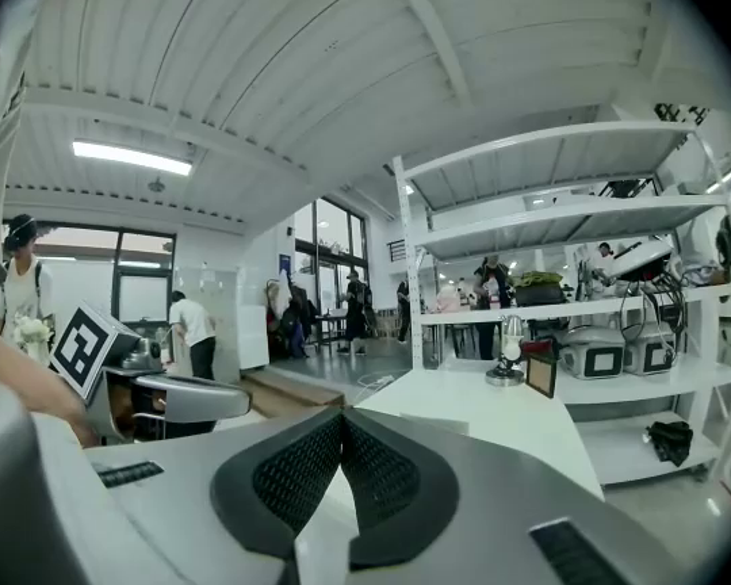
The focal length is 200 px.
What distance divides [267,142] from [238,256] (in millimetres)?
2258

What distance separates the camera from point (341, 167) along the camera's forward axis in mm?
2128

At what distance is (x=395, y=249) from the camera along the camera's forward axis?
6.87 meters

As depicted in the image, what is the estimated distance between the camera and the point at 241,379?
2.65m

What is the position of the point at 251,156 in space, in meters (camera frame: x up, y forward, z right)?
(1.416, 1.695, -1.134)

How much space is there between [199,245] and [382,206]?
17.615 ft

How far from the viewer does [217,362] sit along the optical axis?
242.2 centimetres

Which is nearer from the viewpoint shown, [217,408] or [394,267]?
[217,408]

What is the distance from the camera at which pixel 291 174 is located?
2127mm

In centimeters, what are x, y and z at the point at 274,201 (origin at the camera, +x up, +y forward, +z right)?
(141.3, 279.9, -136.6)

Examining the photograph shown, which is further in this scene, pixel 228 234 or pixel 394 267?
pixel 394 267

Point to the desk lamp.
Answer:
(502, 355)

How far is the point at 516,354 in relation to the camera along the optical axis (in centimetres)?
51.0

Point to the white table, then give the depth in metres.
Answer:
(494,409), 0.477 metres

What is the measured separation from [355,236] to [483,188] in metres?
5.31

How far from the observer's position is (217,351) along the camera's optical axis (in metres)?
2.45

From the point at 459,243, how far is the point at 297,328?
3.18m

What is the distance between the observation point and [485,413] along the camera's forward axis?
0.47 meters

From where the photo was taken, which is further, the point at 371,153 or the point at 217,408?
the point at 371,153
